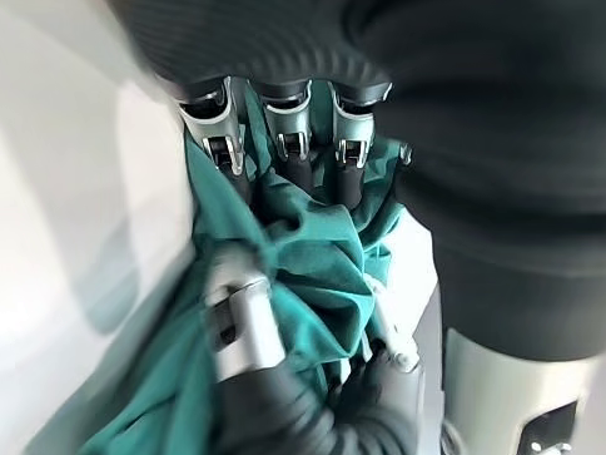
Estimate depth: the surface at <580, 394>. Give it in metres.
0.065 metres.

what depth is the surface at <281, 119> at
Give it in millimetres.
128 millimetres.

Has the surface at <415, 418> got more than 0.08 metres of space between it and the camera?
Yes.

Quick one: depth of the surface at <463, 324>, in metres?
0.072 metres.

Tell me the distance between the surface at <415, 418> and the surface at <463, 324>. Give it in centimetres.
4.9 centimetres.

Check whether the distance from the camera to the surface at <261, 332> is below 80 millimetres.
No.

